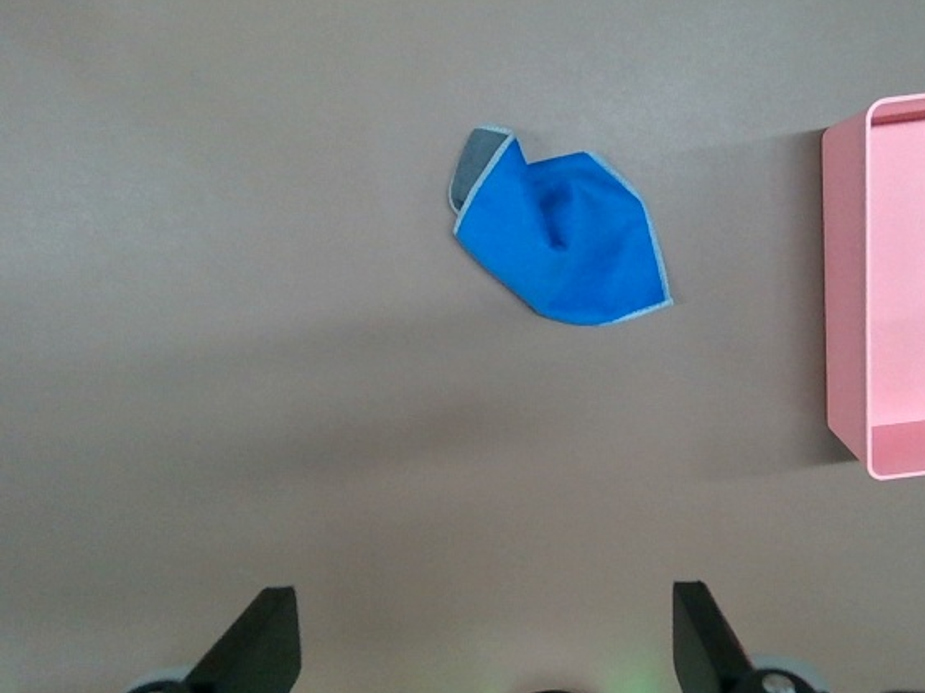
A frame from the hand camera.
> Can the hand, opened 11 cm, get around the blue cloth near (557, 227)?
No.
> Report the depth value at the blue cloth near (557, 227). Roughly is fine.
Roughly 22 in.
